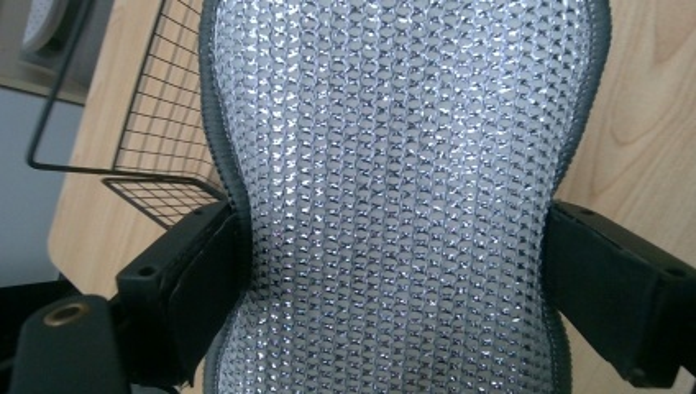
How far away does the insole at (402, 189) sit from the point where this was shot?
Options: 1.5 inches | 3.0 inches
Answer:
3.0 inches
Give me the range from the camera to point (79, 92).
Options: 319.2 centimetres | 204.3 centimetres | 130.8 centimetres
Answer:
130.8 centimetres
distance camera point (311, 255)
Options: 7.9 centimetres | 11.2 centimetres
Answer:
7.9 centimetres
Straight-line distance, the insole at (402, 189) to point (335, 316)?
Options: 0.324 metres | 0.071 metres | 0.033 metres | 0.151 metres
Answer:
0.033 metres
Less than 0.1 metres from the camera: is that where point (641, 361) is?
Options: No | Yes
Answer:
Yes
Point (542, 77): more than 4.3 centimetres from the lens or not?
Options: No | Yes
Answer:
Yes
